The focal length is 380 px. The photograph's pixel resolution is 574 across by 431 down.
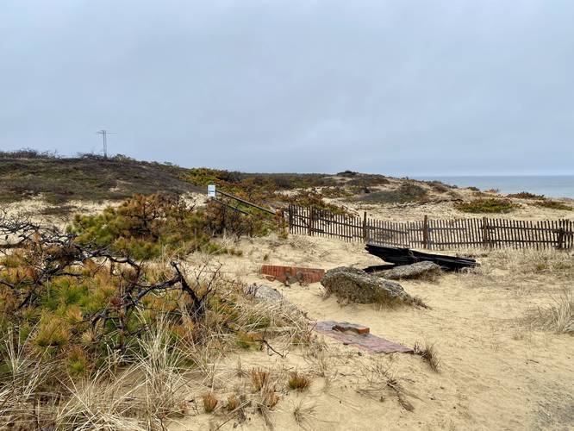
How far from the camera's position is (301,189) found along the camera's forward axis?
33.6 meters

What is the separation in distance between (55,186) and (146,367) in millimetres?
15059

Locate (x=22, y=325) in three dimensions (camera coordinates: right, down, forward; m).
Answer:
(-2.19, 0.91, 3.15)

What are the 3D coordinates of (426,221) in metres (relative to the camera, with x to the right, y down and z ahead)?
(5.03, 0.20, 13.73)

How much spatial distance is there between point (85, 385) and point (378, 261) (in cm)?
948

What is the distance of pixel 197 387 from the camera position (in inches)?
116

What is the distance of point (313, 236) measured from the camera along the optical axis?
14.5 m

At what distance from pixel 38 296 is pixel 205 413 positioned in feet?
7.25

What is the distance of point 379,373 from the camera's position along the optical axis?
11.4 ft

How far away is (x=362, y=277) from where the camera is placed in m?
6.66

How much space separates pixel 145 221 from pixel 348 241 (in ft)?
24.9

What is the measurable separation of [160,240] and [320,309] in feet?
15.7

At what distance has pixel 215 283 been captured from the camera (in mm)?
4809

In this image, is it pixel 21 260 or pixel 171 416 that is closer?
pixel 171 416

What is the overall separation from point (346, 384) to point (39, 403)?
7.48 ft

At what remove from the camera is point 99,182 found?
58.4 ft

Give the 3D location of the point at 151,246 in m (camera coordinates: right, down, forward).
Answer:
(-3.12, 0.70, 8.72)

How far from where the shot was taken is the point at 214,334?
357 centimetres

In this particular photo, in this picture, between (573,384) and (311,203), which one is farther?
(311,203)

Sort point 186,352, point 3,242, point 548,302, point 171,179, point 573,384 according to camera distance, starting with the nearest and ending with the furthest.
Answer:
point 186,352 → point 573,384 → point 548,302 → point 3,242 → point 171,179

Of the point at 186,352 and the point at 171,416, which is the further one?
the point at 186,352

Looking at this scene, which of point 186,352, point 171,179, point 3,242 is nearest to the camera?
point 186,352

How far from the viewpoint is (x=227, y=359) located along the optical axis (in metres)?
3.42
